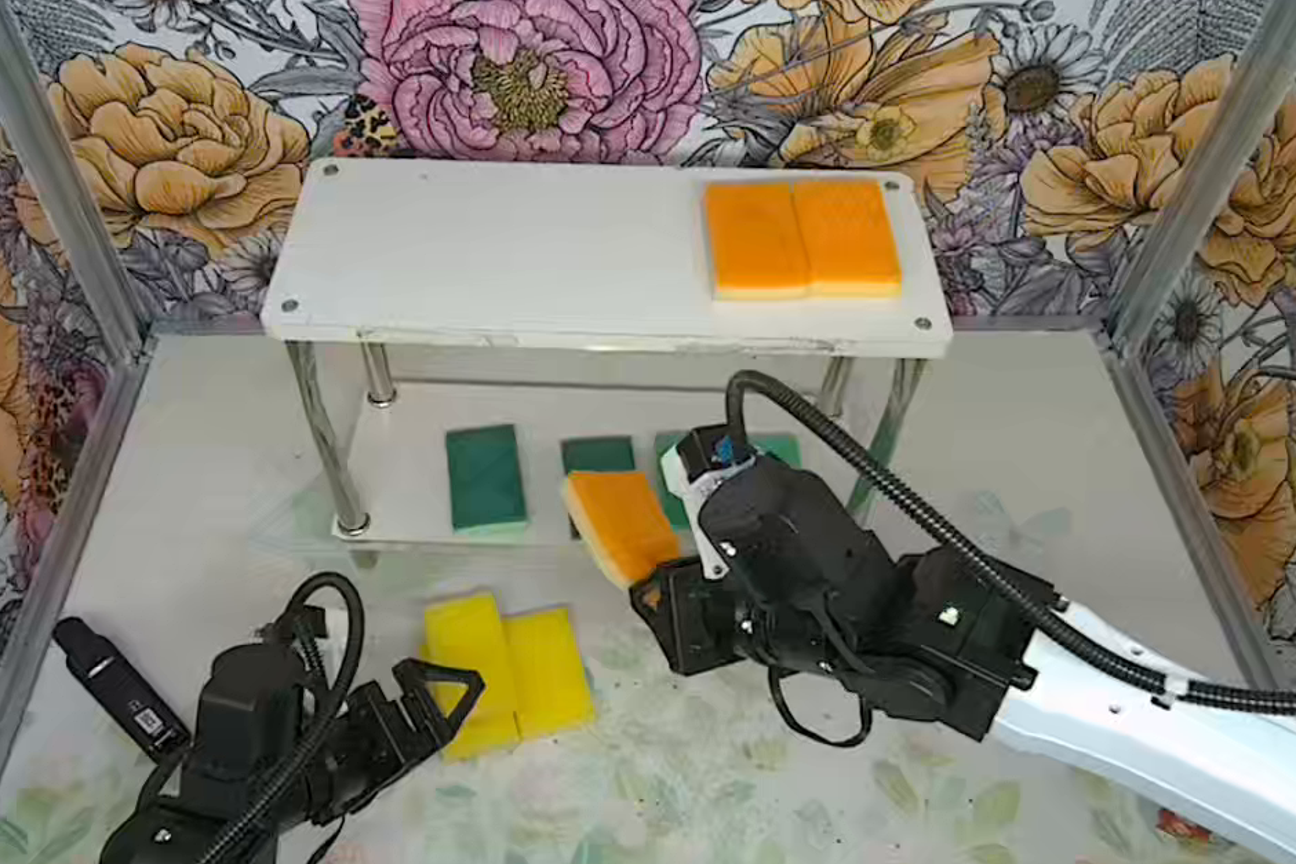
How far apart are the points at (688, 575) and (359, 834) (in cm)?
41.5
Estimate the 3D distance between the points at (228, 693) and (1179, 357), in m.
1.085
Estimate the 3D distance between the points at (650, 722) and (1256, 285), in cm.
75.1
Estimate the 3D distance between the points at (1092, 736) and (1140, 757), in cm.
2.1
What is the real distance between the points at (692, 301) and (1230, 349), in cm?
68.0
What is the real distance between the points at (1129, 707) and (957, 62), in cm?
75.7
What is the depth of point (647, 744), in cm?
91.7
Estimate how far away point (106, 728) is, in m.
0.920
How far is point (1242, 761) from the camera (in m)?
0.441
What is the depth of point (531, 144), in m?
1.098
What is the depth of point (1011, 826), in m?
0.864
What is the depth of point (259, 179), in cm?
113.0
